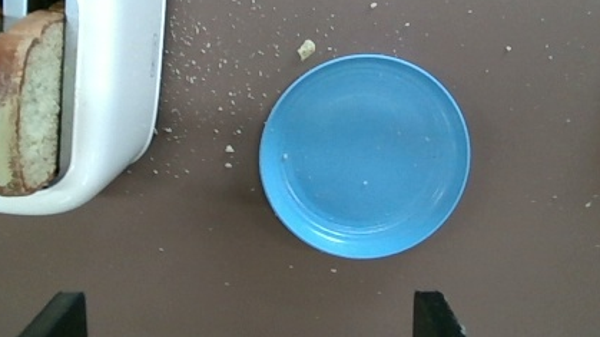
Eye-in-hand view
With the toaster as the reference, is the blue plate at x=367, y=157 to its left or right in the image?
right
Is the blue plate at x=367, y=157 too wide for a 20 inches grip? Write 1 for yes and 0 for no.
0
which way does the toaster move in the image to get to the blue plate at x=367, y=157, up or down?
down
